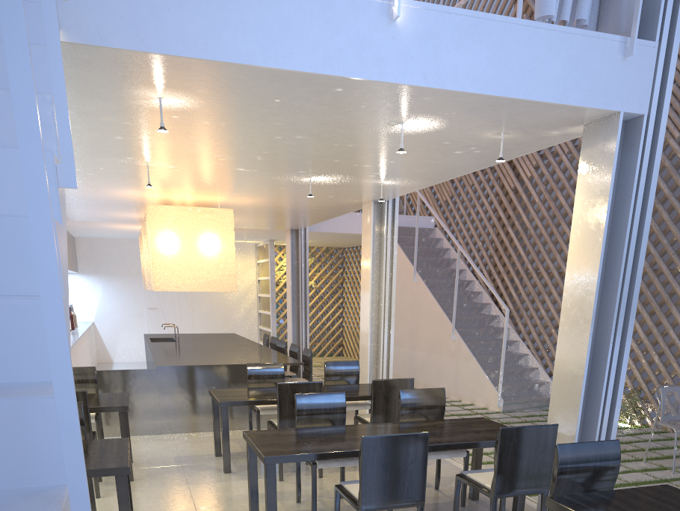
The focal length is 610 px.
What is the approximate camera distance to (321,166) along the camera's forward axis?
2.76 meters

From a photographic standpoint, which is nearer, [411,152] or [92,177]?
[411,152]

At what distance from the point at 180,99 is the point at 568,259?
1.19 metres

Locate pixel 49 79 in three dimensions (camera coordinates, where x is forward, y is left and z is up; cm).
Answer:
(116, 46, 25)

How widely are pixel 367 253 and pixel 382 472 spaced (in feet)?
7.34

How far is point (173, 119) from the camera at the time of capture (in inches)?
81.7

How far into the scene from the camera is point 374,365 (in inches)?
147

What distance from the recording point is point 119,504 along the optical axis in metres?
1.55

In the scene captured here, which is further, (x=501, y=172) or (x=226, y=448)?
(x=501, y=172)

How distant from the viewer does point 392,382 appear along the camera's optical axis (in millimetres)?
2624

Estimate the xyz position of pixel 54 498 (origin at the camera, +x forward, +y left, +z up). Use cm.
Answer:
(56, 28, -22)

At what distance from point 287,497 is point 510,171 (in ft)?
11.7

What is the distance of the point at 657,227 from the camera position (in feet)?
12.7

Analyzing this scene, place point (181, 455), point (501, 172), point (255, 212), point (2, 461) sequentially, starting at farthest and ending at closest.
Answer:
point (501, 172)
point (255, 212)
point (181, 455)
point (2, 461)

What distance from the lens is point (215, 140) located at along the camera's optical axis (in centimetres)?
233

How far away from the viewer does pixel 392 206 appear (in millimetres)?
3739

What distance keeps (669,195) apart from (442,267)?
6.58 feet

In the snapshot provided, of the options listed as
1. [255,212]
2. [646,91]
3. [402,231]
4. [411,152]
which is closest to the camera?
[646,91]

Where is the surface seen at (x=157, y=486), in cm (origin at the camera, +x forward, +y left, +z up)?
(236, 75, -88)

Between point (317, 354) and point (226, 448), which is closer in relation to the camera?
point (226, 448)

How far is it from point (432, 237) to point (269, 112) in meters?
4.08

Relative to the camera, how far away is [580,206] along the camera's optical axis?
6.60 feet

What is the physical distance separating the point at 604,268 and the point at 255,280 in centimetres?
557
